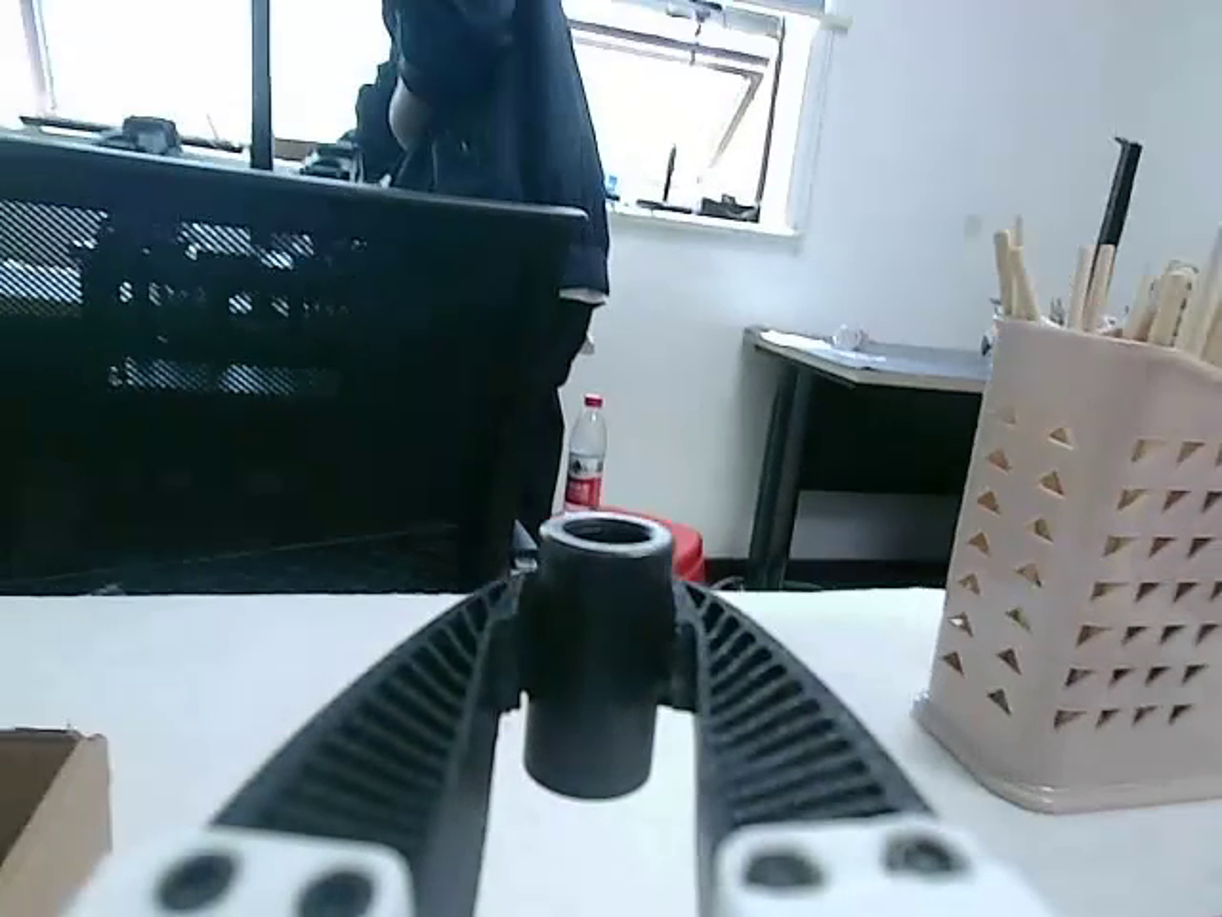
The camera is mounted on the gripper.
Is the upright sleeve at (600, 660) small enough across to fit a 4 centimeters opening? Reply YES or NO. YES
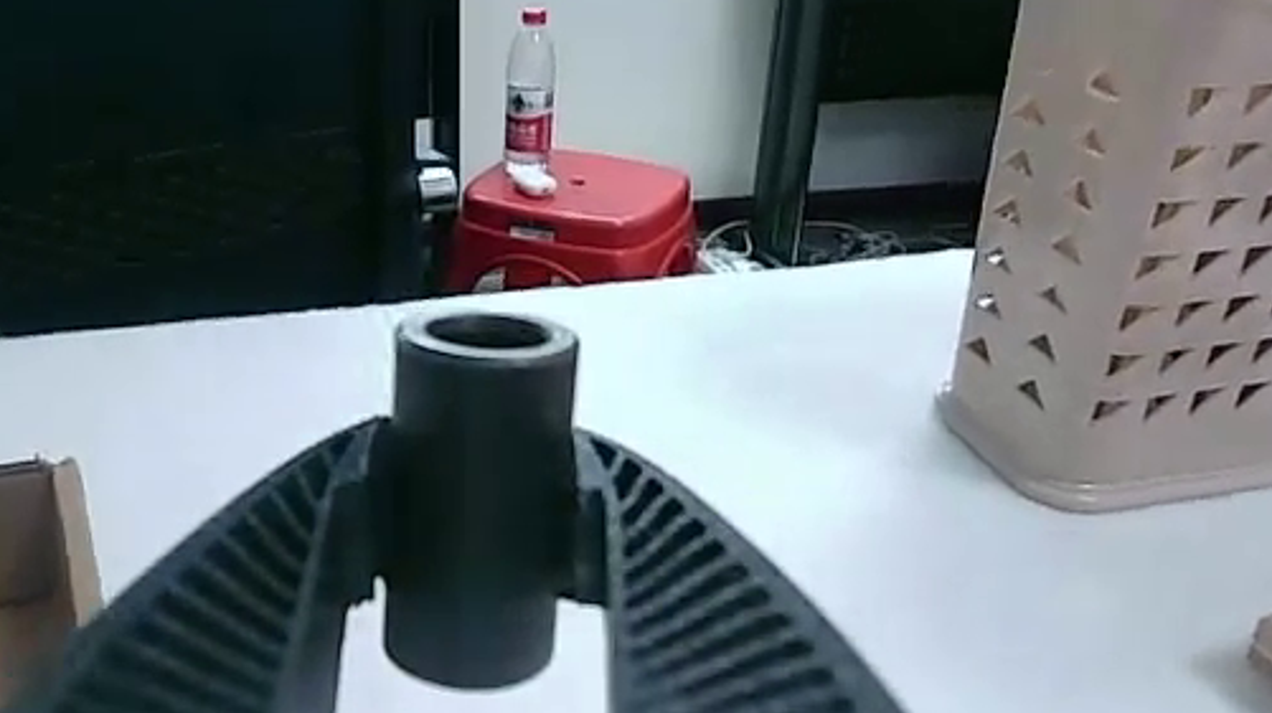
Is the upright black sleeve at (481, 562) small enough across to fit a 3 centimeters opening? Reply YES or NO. YES
